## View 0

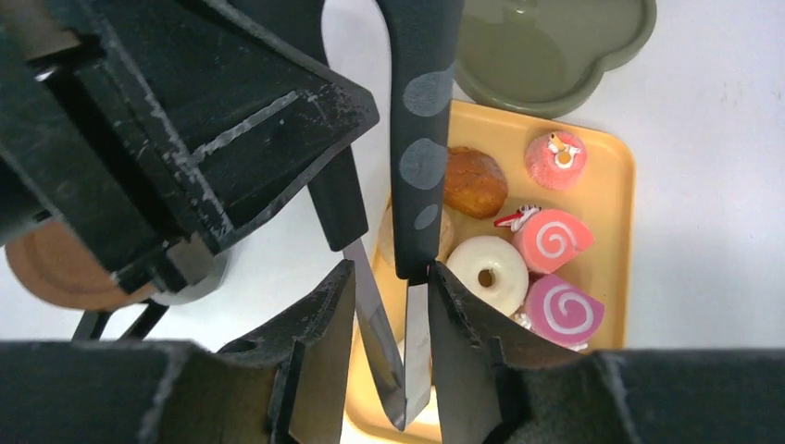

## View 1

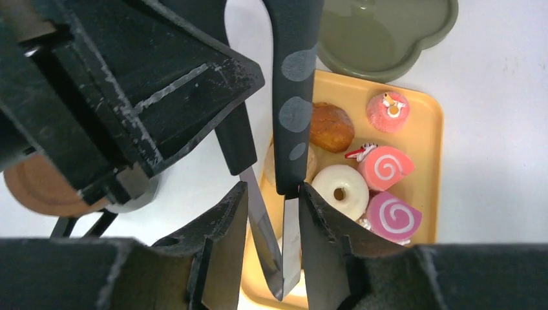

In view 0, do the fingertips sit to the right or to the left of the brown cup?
Right

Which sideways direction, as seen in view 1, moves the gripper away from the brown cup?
Right

